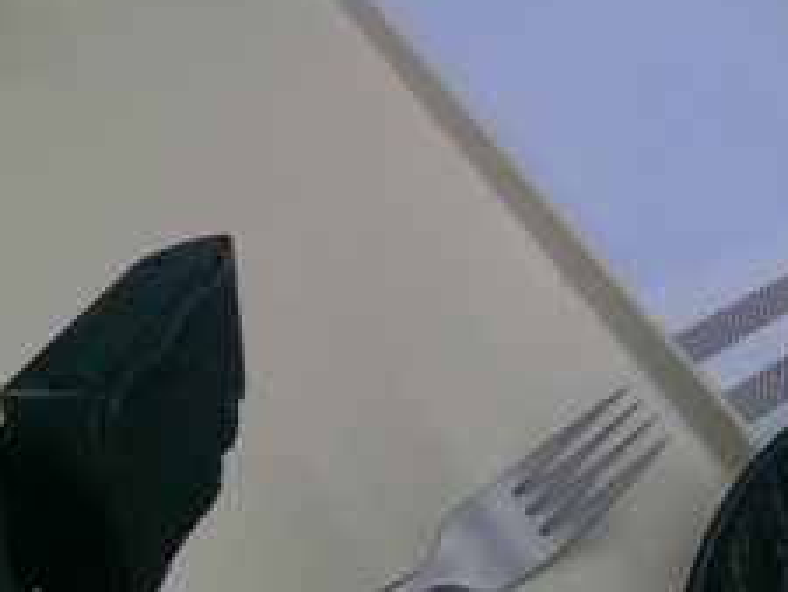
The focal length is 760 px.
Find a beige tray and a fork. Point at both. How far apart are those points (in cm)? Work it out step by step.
Beige tray: pixel (26, 106), depth ≈ 28.3 cm
Fork: pixel (534, 509), depth ≈ 19.7 cm
Gap across the image ≈ 21.6 cm
Depth gap = 28.3 - 19.7 = 8.6 cm
Distance = √(gap across the image² + depth gap²) = √(21.6² + 8.6²) = 23.2 cm
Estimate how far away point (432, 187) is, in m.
0.268
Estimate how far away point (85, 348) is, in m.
0.069
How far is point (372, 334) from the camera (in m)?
0.228
